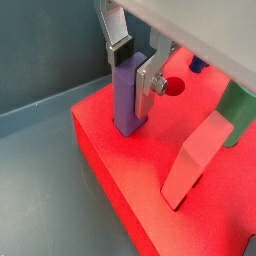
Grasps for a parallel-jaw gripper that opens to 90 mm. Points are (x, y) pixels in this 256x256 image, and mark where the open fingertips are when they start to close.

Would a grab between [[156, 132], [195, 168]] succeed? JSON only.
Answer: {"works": false, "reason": "finger_hits_object"}

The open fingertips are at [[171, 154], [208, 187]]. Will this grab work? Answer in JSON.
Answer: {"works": true}

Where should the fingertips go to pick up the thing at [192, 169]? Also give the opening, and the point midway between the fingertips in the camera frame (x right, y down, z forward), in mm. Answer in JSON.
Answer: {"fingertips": [[173, 145], [214, 189]], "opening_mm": 40, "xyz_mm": [57, 24, 130]}

